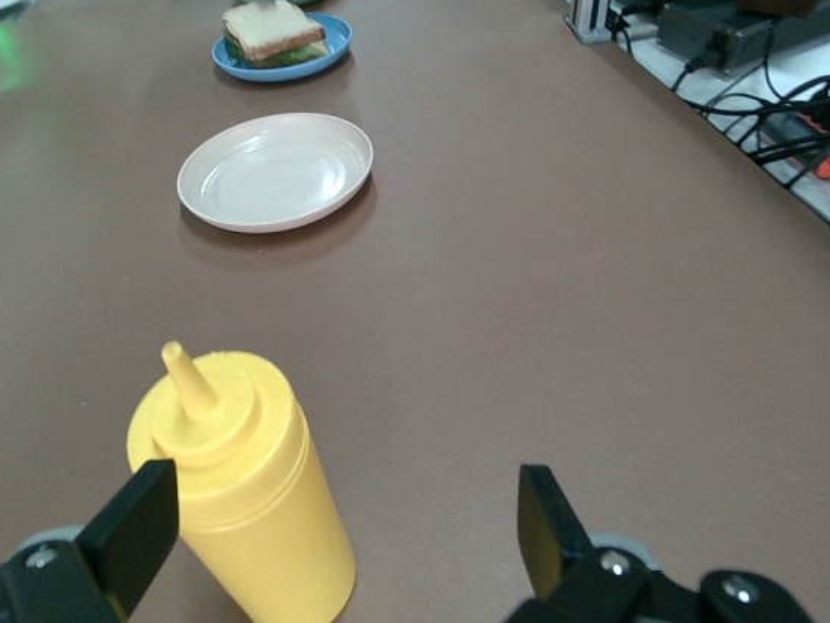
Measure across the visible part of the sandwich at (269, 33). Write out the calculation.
True size ~ 13.3 cm
Opposite edges: (227, 42), (319, 24)
Apparent size = sqrt((319 - 227)**2 + (42 - 24)**2) = 94 px
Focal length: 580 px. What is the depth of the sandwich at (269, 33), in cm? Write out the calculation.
Depth = focal length * true size / apparent size = 580 * 13.3 / 94 = 82.1 cm
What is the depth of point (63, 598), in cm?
9.1
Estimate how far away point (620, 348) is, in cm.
41.4
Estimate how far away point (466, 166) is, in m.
0.595
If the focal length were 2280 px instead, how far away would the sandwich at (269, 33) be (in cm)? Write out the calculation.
Depth = focal length * true size / apparent size = 2280 * 13.3 / 94 = 322.6 cm
